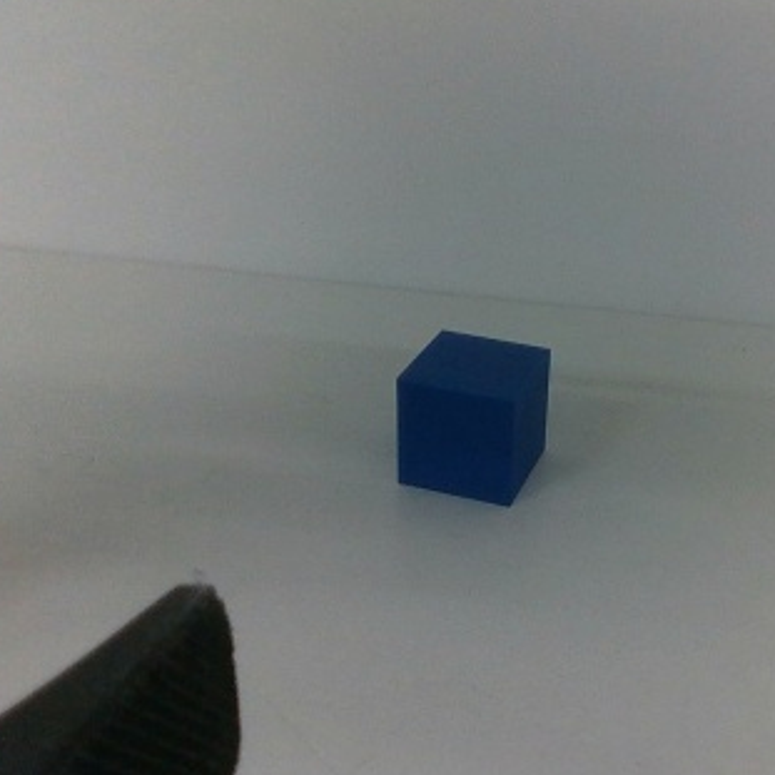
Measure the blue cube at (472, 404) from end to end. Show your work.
Real span ≈ 6.9 cm
Edge pixels: (457, 496), (484, 336)
Span in the image = sqrt((484 - 457)^2 + (496 - 336)^2) = 162 px
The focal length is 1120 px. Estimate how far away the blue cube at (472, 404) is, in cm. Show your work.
Depth = focal length * real span / span in the image = 1120 * 6.9 / 162 = 47.7 cm
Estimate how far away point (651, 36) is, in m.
0.574
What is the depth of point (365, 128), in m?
0.620
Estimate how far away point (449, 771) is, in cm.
33.5
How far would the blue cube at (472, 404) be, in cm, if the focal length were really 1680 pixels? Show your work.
Depth = focal length * real span / span in the image = 1680 * 6.9 / 162 = 71.6 cm
